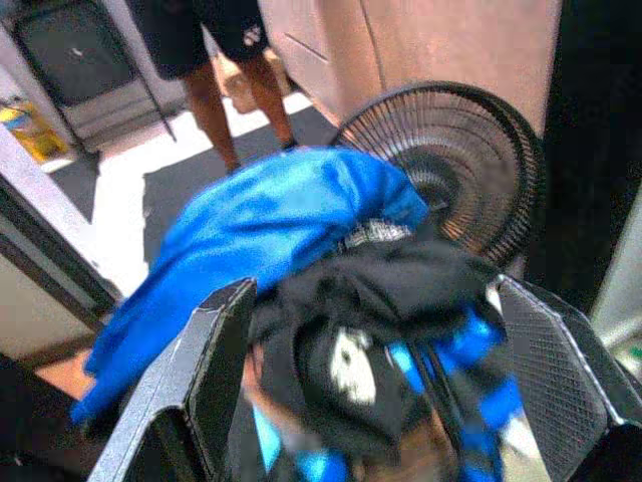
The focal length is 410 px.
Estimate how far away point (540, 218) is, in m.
0.588
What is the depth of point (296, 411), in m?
0.217
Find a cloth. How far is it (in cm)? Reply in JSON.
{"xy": [266, 221], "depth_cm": 29.0}
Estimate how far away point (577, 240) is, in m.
0.581
